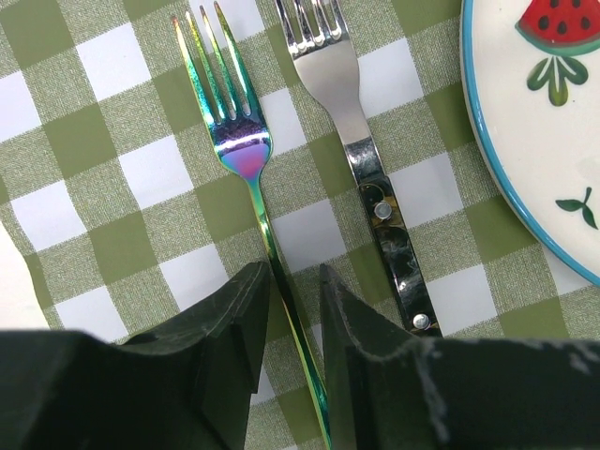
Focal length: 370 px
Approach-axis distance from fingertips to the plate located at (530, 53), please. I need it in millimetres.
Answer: 54
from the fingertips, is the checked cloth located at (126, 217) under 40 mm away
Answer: Nope.
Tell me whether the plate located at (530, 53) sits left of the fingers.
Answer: Nope.
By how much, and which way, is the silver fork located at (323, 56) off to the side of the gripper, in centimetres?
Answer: right: 1.2
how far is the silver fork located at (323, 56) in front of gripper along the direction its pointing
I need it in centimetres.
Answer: 6.1
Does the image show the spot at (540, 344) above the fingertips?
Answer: Nope.
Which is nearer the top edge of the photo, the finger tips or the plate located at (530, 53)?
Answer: The plate located at (530, 53).
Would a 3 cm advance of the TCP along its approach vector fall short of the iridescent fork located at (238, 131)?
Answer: Yep.
